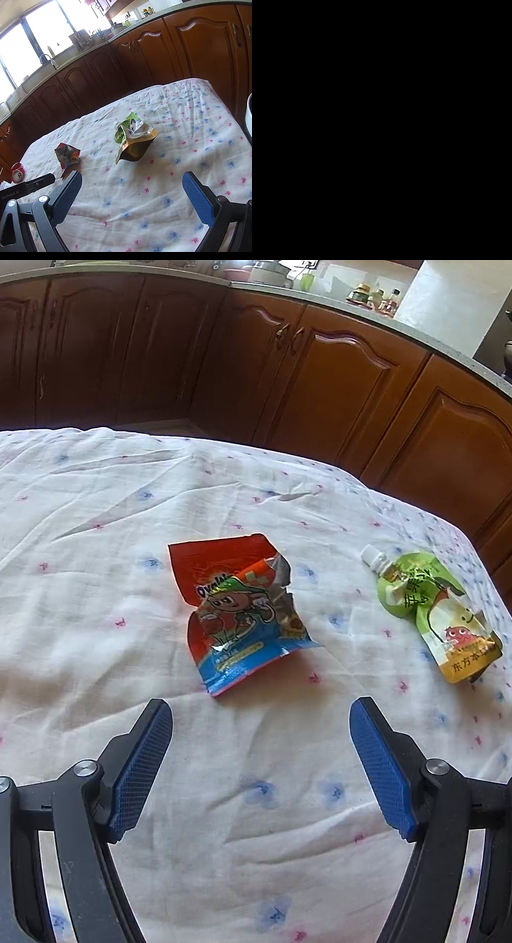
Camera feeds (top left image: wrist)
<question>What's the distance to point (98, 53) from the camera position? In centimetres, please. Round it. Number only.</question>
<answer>123</answer>
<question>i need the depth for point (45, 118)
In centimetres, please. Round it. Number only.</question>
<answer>122</answer>
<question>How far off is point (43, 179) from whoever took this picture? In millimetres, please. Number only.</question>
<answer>203</answer>
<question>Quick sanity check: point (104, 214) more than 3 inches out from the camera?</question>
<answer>Yes</answer>
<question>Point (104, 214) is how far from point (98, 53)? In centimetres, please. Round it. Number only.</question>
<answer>146</answer>
